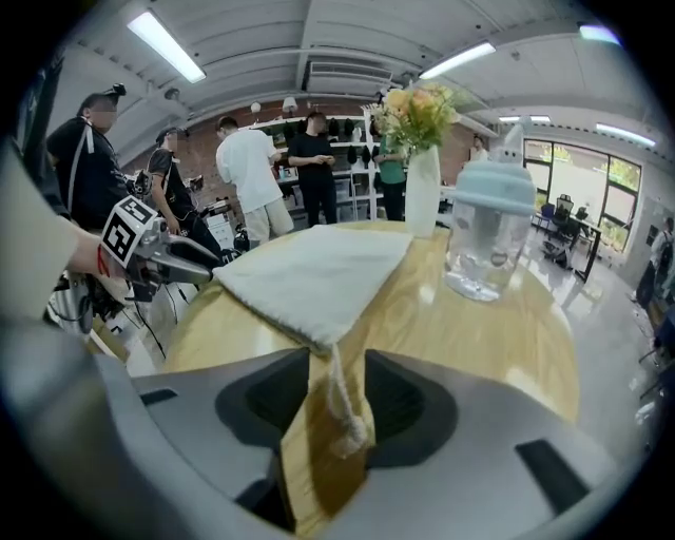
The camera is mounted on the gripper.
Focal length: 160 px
camera-nearest of the spot at pixel (451,176) and the spot at pixel (425,256) - The spot at pixel (425,256)
greater camera distance (the spot at pixel (228,200), the spot at pixel (353,290)) - The spot at pixel (228,200)
the spot at pixel (230,335) depth - 16 cm
camera-to-spot at pixel (269,132) distance - 172 cm
